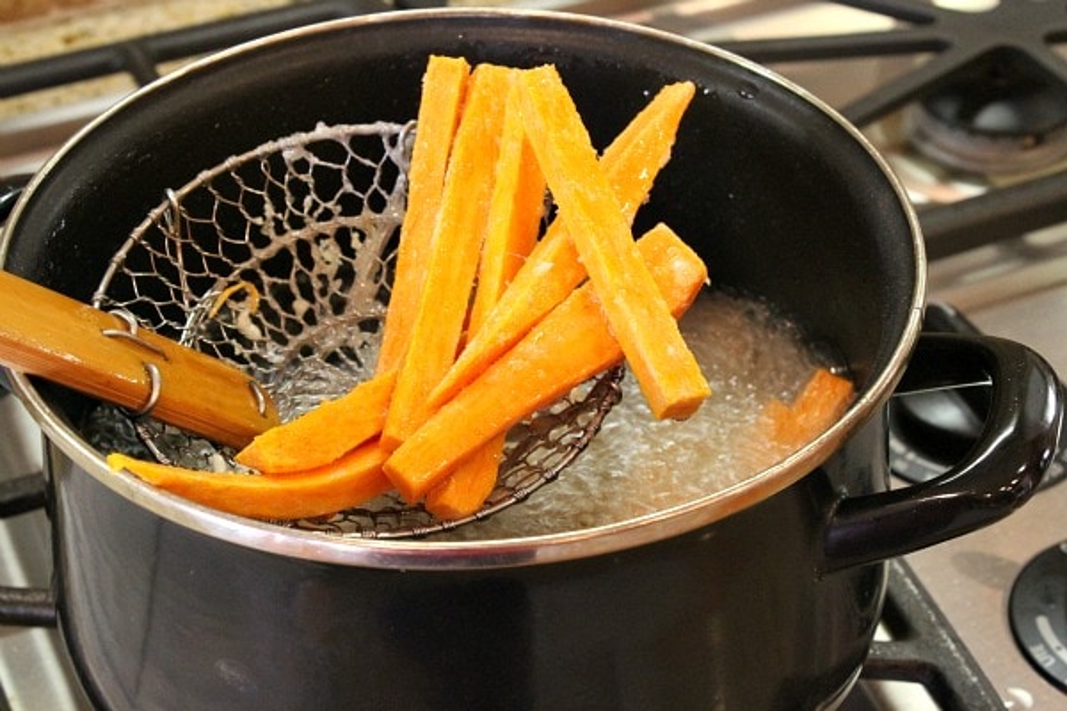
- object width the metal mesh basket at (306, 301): 0.152 metres
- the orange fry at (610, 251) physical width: 0.014 metres
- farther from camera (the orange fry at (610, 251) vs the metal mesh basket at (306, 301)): the metal mesh basket
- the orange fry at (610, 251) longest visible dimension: 0.101 metres
